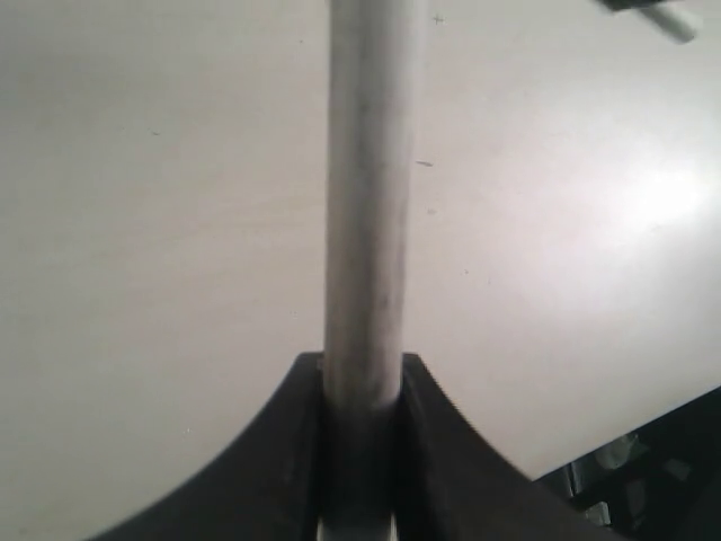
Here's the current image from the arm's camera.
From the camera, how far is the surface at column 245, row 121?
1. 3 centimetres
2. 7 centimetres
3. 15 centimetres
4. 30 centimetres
4
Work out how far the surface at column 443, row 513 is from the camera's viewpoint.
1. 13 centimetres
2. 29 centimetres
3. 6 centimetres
3
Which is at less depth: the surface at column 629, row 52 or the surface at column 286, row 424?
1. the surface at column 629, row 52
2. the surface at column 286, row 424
2
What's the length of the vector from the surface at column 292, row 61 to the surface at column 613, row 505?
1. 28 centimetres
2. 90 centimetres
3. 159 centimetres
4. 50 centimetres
4
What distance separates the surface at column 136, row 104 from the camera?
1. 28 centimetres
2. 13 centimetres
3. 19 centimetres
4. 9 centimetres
1
